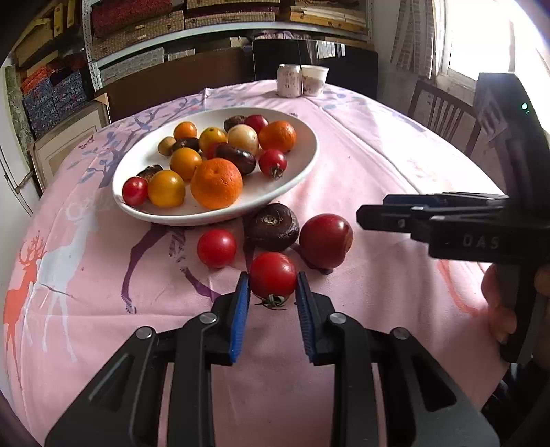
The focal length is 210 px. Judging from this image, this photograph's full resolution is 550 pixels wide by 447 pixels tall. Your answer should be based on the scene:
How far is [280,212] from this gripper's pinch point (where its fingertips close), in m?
0.063

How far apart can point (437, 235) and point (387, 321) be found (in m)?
0.078

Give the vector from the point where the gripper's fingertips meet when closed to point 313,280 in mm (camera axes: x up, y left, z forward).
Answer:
(-6, -32, 23)

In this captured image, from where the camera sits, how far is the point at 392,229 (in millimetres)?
121

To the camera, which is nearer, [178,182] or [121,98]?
[178,182]

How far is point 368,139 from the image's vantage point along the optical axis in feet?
1.000

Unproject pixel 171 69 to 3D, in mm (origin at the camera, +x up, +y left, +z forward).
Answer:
(863, 556, 825)

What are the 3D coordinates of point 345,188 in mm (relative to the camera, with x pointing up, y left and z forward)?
(42, -82, 224)

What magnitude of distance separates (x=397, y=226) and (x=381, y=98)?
174.6 cm

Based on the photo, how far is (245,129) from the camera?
0.729ft

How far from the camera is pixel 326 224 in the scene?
13.8cm

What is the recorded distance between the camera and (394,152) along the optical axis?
280 mm

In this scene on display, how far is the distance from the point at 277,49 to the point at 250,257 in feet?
9.166

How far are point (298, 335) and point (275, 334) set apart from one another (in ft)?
0.048

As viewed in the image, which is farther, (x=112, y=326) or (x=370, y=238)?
(x=370, y=238)

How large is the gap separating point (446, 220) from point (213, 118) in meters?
0.348

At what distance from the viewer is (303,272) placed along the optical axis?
117mm

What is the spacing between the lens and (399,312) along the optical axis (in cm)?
12.5

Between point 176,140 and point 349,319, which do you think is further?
point 176,140

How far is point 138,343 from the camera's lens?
0.058 m

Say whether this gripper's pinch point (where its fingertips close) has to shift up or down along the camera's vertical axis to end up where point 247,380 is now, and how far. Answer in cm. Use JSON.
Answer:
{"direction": "down", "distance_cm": 6.0}

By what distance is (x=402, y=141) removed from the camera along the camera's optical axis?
307mm

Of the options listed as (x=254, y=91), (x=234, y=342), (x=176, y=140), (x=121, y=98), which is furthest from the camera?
(x=121, y=98)

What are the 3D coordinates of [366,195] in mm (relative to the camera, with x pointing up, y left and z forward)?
(34, -104, 215)

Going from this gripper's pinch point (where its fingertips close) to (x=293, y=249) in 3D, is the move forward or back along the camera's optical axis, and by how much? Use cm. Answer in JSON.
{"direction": "forward", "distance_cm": 4.0}

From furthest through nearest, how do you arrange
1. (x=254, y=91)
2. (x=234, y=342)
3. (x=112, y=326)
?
(x=254, y=91) > (x=112, y=326) > (x=234, y=342)

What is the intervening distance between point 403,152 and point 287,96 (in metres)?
0.339
